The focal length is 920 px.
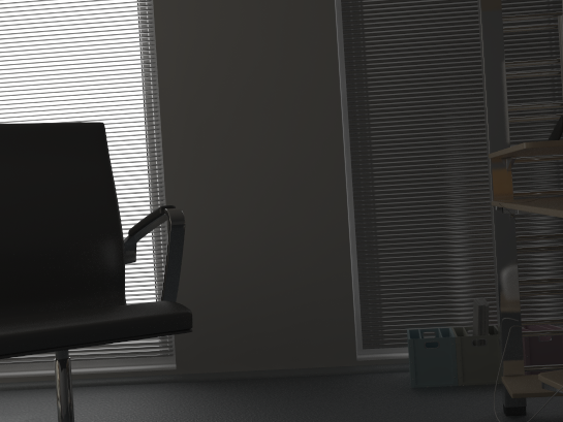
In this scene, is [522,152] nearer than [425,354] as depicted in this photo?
Yes

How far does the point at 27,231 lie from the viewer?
2516 mm

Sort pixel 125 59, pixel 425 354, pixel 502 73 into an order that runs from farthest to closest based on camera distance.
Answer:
pixel 125 59 > pixel 425 354 > pixel 502 73

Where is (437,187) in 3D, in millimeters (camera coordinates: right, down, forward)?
(687, -105, 4006)

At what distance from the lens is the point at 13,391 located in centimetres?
411

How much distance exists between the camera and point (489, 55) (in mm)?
3059

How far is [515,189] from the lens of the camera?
397 cm

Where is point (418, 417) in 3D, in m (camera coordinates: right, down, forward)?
(0.47, 0.71, 3.16)

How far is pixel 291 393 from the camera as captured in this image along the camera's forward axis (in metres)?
3.67

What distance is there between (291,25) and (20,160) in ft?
5.70

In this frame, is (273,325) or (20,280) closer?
(20,280)

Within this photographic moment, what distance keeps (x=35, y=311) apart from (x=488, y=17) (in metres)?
1.73

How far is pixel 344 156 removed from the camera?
403 centimetres

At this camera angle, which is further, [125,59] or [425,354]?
[125,59]

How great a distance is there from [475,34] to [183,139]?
4.48 feet

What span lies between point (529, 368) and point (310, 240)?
4.02ft

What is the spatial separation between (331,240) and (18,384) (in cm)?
154

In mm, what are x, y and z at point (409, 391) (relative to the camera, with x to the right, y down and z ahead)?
(499, 703, 3559)

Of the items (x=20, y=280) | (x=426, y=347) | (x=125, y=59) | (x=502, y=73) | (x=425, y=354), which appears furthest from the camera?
(x=125, y=59)

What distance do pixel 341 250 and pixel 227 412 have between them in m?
0.93

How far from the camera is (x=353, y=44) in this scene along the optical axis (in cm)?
403

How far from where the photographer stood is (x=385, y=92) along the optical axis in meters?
4.02

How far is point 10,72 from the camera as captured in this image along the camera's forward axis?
421cm
